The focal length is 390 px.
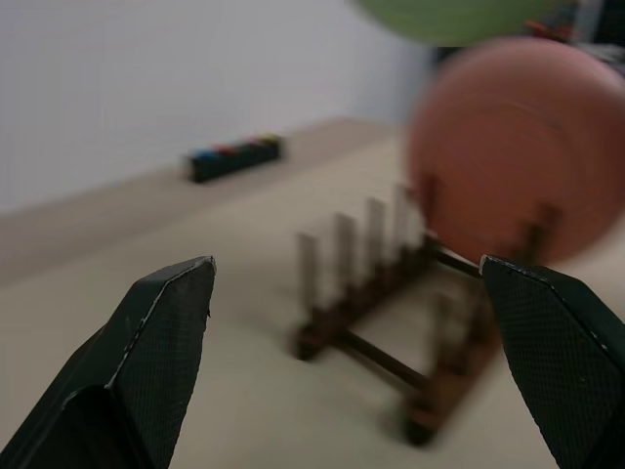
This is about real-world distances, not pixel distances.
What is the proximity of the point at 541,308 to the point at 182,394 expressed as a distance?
7.5 centimetres

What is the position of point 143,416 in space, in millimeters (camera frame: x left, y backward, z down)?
(28, -63, 30)

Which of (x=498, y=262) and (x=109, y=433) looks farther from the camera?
(x=498, y=262)

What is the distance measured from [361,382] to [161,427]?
0.207m

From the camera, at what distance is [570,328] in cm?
6.8

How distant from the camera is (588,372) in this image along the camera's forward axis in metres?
0.063

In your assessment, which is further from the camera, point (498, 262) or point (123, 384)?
point (498, 262)

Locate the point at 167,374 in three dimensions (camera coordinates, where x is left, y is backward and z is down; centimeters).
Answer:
(2.7, -7.2, 2.6)

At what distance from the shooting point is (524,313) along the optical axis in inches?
3.26

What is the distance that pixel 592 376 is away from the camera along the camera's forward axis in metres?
0.063

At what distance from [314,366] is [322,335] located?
23mm

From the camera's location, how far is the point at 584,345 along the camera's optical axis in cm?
6.4

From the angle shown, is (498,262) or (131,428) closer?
(131,428)

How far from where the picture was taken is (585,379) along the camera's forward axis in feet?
0.210

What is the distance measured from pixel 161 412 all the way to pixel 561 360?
0.242ft

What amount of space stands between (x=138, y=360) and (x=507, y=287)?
8.0cm

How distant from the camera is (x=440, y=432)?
218 millimetres

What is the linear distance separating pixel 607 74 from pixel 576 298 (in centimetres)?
24.4

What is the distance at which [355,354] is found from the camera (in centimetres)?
27.8

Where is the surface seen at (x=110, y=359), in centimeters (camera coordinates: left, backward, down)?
(3.1, -5.9, 1.9)

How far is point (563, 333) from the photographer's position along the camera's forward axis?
2.74 inches
